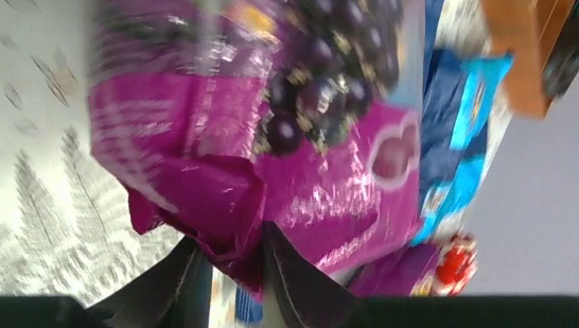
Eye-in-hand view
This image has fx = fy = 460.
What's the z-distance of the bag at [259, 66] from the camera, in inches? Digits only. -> 4.9
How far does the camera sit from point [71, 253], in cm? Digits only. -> 18.4
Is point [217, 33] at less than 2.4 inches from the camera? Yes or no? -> no
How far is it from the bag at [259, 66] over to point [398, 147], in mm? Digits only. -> 65
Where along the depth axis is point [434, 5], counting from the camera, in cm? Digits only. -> 34.8
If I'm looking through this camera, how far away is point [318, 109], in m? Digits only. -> 0.140
